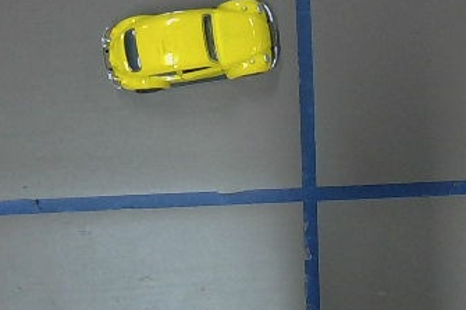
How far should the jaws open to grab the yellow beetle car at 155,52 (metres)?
roughly 0.044 meters
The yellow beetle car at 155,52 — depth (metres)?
roughly 0.404 meters
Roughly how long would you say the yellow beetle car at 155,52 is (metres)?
roughly 0.115 meters
